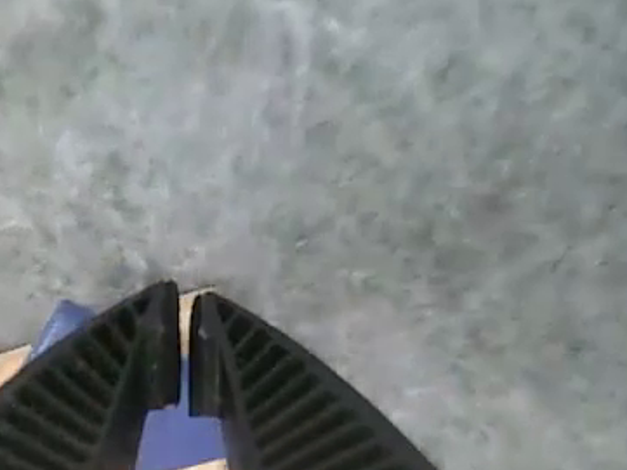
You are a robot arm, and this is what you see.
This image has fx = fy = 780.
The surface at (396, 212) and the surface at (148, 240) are 4.8 cm apart.
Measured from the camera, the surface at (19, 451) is 8.9 cm away.
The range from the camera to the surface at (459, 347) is 16.3 cm.
